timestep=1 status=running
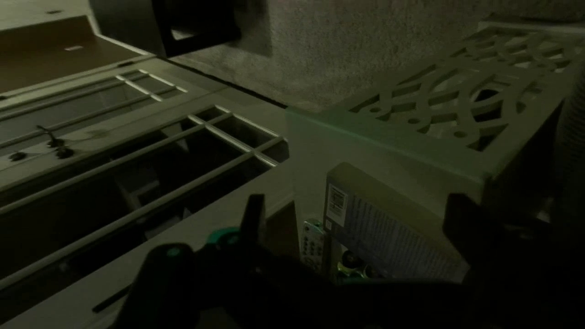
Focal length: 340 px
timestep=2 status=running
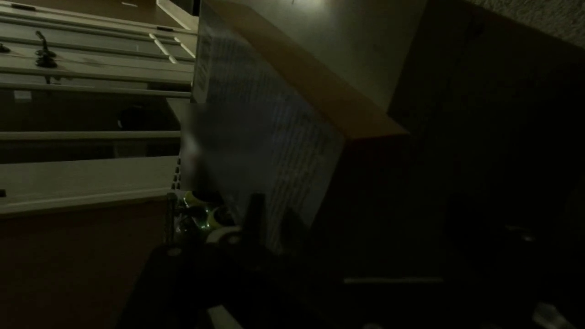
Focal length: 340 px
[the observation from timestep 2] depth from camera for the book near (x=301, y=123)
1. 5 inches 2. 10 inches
1.
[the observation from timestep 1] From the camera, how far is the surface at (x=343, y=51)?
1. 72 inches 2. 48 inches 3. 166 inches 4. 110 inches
2.
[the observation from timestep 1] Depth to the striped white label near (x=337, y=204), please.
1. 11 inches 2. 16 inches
2.
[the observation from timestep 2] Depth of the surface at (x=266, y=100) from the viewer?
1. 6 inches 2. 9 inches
1.
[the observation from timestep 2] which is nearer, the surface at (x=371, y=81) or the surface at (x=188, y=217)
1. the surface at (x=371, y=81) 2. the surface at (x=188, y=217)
1.
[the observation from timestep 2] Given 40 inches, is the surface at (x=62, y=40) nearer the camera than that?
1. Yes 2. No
2.
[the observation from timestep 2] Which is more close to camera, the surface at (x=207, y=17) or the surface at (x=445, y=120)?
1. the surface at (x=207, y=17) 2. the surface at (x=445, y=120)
2.
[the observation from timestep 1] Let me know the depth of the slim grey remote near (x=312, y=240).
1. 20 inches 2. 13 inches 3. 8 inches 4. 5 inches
1.
